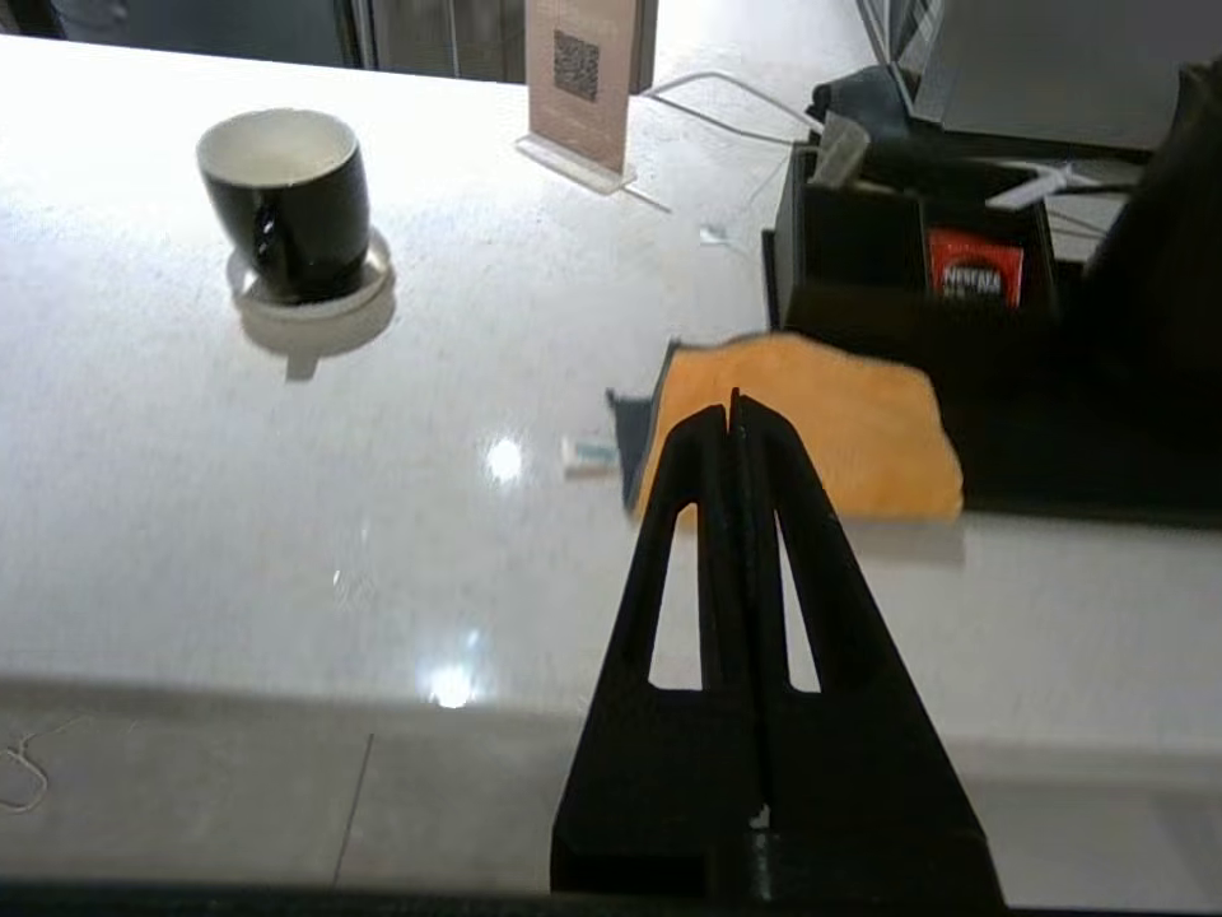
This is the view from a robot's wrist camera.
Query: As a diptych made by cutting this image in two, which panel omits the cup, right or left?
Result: right
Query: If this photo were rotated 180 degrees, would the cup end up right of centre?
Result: yes
